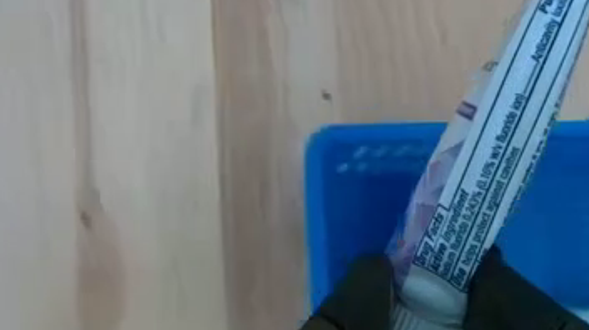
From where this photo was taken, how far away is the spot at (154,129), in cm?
20.1 centimeters

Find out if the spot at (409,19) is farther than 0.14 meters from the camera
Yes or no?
Yes

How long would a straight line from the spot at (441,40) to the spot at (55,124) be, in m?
0.148 meters

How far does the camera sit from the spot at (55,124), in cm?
19.6 centimeters

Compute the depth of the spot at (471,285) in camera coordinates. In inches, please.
3.4 inches

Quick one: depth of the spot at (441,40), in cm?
22.0 centimeters

